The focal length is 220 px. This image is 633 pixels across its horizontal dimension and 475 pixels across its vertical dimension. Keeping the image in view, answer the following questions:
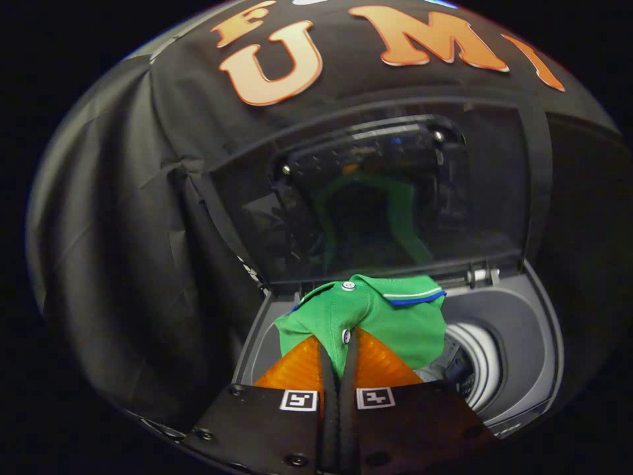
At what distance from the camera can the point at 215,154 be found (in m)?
0.545

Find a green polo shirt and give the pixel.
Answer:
[385,316]

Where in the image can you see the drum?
[485,356]

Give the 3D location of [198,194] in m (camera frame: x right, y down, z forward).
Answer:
(-0.379, -0.157, 0.604)

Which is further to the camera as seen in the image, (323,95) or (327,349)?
(323,95)

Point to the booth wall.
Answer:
[128, 218]

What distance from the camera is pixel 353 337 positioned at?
0.116 m

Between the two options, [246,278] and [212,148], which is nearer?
[212,148]

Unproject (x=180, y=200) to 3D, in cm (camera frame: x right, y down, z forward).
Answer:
(-42.3, -13.3, 56.8)

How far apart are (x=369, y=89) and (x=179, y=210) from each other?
62.1 centimetres

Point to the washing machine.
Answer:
(523, 343)

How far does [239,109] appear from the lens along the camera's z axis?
43.9 centimetres

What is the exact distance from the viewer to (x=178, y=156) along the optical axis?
53.9 centimetres

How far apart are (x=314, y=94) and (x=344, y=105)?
3.03 inches

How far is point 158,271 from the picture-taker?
0.484m

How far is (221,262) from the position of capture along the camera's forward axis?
687 millimetres

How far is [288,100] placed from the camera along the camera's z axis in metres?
0.397

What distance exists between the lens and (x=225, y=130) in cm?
48.8

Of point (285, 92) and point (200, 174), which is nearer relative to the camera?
point (285, 92)

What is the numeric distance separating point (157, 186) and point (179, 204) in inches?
4.00

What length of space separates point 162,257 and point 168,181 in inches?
10.02
